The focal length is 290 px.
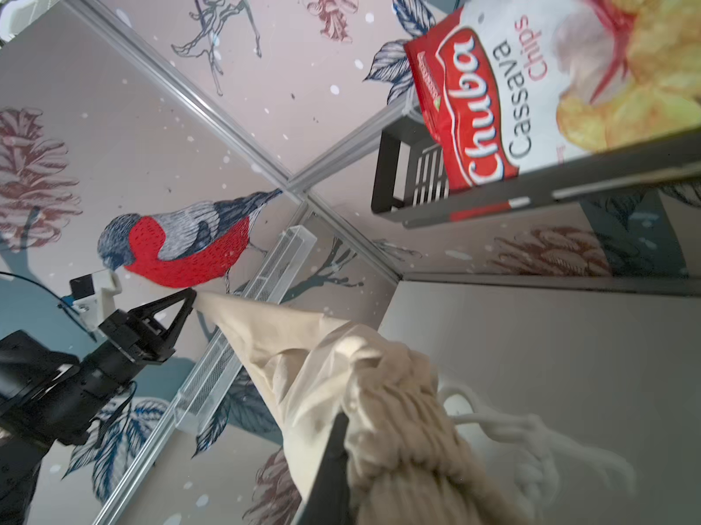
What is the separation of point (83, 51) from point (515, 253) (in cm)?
93.0

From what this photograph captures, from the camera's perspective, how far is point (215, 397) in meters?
0.611

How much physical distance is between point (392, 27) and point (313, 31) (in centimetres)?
12.4

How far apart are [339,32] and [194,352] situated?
0.653 metres

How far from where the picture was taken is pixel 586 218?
1.439ft

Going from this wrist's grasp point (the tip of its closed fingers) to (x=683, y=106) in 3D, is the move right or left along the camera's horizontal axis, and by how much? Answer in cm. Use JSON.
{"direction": "right", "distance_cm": 18.4}

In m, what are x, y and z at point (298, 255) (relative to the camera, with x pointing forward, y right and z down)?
(0.714, -0.125, -0.016)

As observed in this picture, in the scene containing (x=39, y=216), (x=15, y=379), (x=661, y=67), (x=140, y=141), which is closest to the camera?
(x=661, y=67)

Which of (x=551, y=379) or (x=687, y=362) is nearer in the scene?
(x=687, y=362)

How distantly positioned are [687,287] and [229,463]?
3.028 ft

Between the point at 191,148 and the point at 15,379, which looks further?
the point at 191,148

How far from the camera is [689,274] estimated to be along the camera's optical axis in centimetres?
41.6

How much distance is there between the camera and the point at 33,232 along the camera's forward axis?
0.551 metres

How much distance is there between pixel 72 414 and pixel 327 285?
0.568 meters

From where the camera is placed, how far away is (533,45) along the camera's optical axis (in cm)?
20.4

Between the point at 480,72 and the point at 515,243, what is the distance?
0.409 m

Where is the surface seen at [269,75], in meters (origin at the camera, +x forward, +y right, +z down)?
(0.524, -0.143, -0.312)

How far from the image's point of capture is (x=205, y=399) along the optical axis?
2.052 ft

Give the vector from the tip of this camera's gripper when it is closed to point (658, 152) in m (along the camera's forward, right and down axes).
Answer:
(0.073, 0.181, -0.110)

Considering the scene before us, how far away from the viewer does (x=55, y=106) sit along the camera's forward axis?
564 mm

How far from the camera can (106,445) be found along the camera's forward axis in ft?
1.967

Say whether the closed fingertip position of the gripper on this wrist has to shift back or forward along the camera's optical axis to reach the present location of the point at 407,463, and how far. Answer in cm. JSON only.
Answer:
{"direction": "back", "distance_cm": 3.3}

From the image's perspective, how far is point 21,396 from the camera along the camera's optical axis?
0.335 meters

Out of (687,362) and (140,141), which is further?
(140,141)

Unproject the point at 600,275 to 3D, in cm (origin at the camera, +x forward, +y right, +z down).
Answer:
(50.8, 44.0, 2.1)

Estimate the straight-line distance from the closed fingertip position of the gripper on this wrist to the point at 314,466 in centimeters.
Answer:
2.3

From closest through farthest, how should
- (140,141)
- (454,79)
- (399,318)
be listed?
(454,79), (140,141), (399,318)
